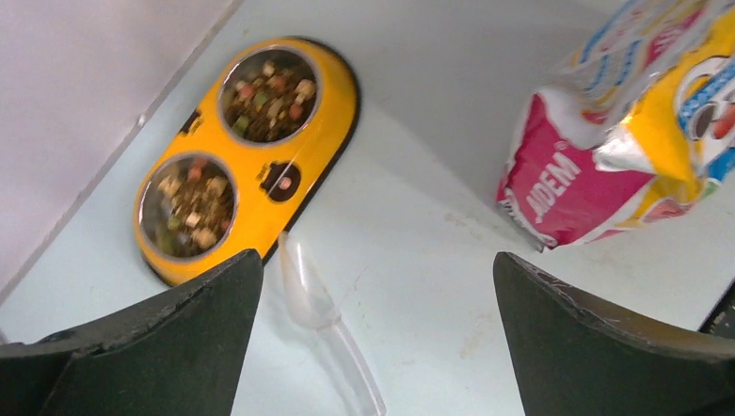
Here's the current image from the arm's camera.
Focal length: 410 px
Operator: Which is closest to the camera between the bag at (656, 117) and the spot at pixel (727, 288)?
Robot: bag at (656, 117)
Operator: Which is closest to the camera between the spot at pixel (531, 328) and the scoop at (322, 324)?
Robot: spot at pixel (531, 328)
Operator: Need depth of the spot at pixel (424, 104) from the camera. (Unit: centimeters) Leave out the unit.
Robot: 50.7
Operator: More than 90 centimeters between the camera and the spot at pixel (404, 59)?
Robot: no
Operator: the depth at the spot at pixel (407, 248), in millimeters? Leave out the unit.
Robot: 474
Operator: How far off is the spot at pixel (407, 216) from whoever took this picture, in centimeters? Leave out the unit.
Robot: 48.2
